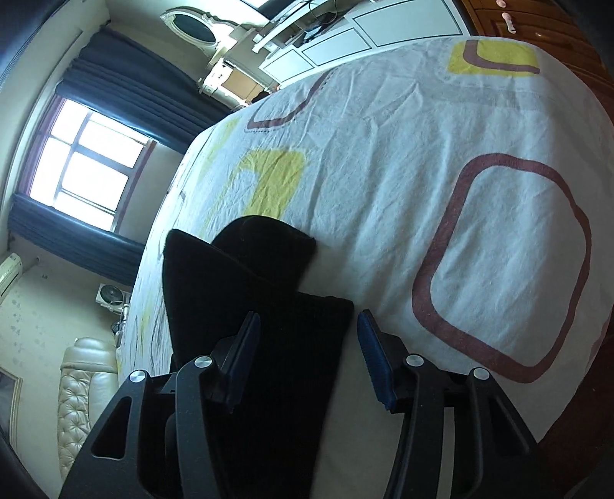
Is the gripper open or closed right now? It is open.
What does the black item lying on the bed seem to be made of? It seems to be made of soft fabric.
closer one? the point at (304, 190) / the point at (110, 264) the point at (304, 190)
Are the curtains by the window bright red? No, the curtains are dark blue.
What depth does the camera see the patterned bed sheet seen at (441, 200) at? ~12.3 cm
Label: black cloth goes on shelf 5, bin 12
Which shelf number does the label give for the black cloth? Shelf 5
